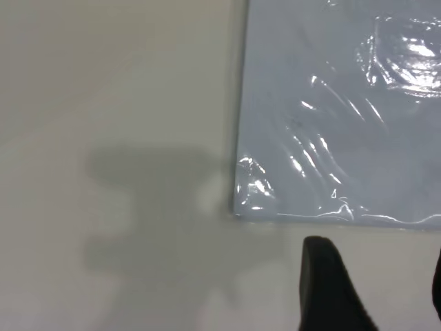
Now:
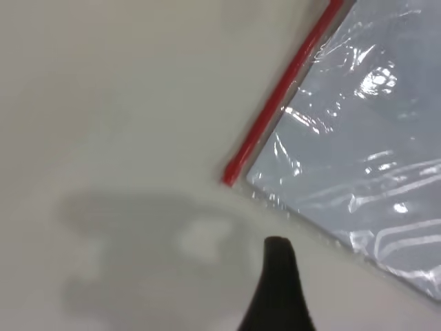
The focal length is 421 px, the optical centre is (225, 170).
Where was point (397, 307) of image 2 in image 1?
[407, 281]
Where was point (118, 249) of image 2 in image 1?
[159, 184]
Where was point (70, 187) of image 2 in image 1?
[124, 121]
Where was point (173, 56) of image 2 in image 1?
[234, 12]
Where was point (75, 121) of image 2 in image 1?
[136, 60]
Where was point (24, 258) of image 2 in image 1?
[75, 178]
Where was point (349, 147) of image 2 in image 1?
[389, 124]
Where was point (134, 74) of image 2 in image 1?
[195, 24]
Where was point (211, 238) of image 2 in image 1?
[244, 188]
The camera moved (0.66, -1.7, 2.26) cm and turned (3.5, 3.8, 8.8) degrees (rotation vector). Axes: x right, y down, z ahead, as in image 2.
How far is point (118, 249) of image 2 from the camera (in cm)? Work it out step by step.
Match in image 1: (159, 184)
Lens distortion: small
Without the rotation = (159, 184) rotated by (-3.5, -3.8, -8.8) degrees = (135, 222)
Parallax in y = 222 − 249 = -27 px
Pixels from centre = 222 − 170 = 52 px
Depth = (focal length × move down − pixels from centre × move ahead) ÷ parallax = (421 × (-1.7) − 52 × 2.26) ÷ (-27) = (-715.7 − 117.52) ÷ (-27) = -833.22 ÷ (-27) = 30.9 cm
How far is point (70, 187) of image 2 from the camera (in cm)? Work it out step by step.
Match in image 1: (124, 121)
Lens distortion: small
Without the rotation = (124, 121) rotated by (-3.5, -3.8, -8.8) degrees = (90, 165)
Parallax in y = 165 − 187 = -22 px
Pixels from centre = 165 − 170 = -5 px
Depth = (focal length × move down − pixels from centre × move ahead) ÷ parallax = (421 × (-1.7) − (-5) × 2.26) ÷ (-22) = (-715.7 − (-11.3)) ÷ (-22) = -704.4 ÷ (-22) = 32.0 cm
